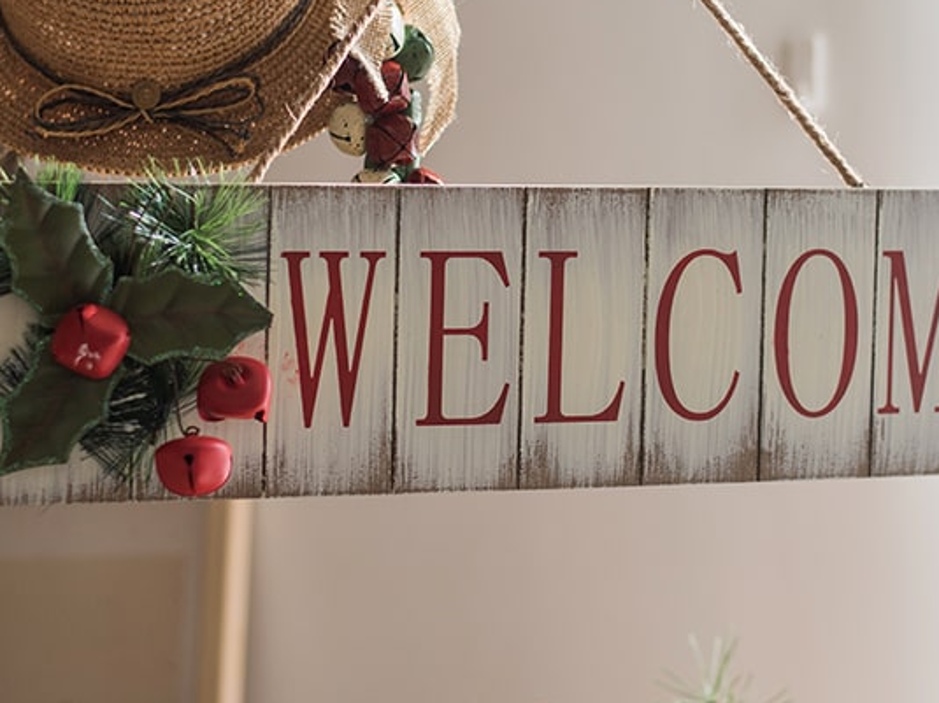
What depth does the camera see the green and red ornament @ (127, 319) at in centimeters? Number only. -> 74.4
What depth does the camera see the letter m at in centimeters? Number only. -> 83.6
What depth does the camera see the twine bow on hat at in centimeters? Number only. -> 86.4
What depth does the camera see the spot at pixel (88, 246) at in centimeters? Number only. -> 73.9
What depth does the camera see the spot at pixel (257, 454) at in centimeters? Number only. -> 76.2
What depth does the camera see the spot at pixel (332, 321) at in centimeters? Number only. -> 77.0
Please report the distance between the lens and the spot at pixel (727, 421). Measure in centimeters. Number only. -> 81.7
